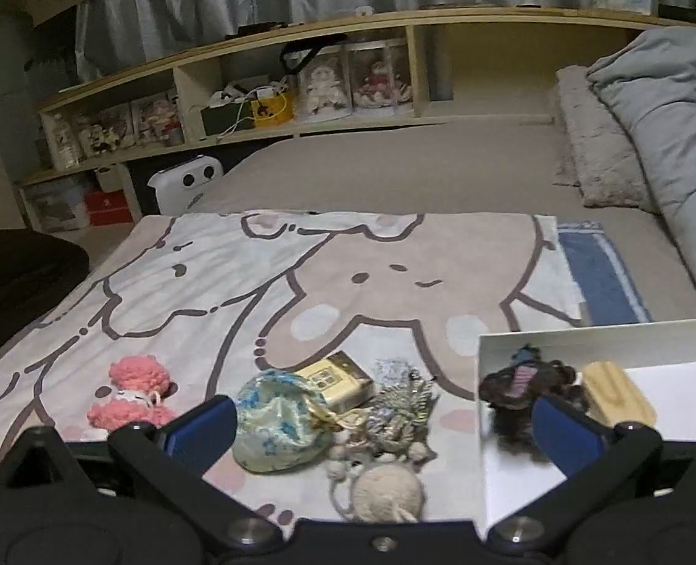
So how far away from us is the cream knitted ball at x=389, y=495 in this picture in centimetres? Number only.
27.0
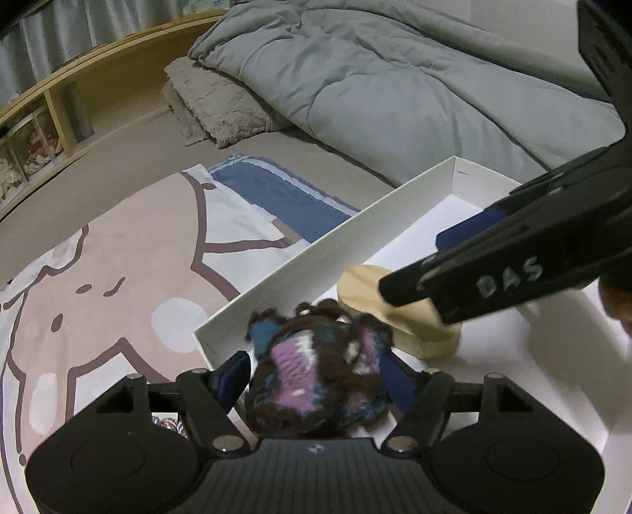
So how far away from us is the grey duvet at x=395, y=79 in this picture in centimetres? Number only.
35.2
